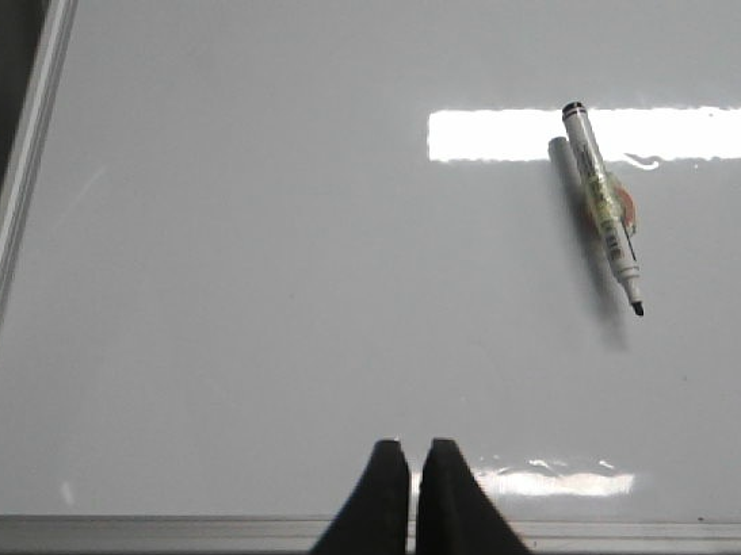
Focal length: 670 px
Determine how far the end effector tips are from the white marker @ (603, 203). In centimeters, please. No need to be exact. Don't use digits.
Thirty centimetres.

